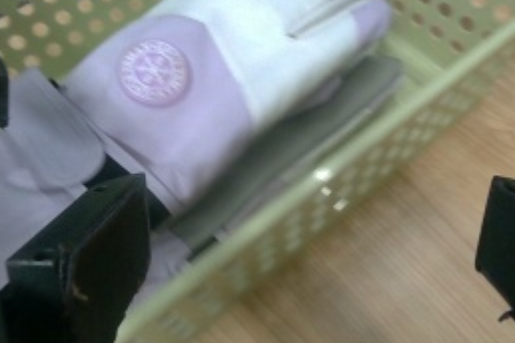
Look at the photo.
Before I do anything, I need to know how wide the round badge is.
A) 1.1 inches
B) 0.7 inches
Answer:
A)
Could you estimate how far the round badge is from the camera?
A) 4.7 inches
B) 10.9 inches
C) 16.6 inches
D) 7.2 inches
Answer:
D)
